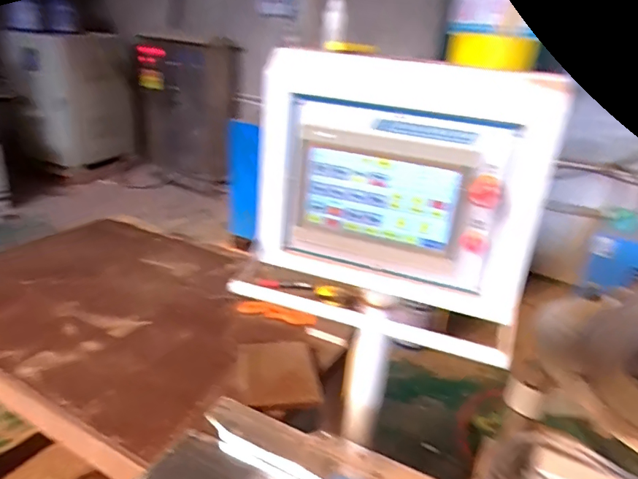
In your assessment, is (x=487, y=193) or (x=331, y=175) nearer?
(x=487, y=193)

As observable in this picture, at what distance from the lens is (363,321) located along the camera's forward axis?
87.4cm

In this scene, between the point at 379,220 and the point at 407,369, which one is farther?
the point at 407,369

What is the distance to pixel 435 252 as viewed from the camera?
75.6 centimetres

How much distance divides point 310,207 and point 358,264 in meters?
0.13

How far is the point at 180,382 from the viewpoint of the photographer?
94.7 centimetres

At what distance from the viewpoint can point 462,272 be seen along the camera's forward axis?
2.482ft

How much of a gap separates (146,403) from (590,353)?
3.045ft

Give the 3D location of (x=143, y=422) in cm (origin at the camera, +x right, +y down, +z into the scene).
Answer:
(-30.0, 31.3, 83.8)

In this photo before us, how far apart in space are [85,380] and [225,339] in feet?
0.95

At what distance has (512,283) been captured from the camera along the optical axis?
716mm

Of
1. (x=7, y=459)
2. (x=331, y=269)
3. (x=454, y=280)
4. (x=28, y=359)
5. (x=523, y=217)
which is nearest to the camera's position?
(x=523, y=217)

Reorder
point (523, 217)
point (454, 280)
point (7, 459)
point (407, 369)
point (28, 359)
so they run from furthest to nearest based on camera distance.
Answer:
point (407, 369)
point (7, 459)
point (28, 359)
point (454, 280)
point (523, 217)

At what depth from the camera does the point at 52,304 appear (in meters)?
1.12

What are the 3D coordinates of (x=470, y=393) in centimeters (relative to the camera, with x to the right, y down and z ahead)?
(66.5, 67.8, 215.1)

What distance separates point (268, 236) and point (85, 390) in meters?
0.51

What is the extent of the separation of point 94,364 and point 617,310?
112.8 centimetres

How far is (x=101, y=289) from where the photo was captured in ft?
4.10

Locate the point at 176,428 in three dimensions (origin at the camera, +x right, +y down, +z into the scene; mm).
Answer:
(-242, 321, 832)

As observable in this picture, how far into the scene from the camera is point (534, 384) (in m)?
1.06

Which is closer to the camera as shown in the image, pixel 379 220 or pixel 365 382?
pixel 379 220

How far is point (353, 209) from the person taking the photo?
30.64 inches

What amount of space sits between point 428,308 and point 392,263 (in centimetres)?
10.2
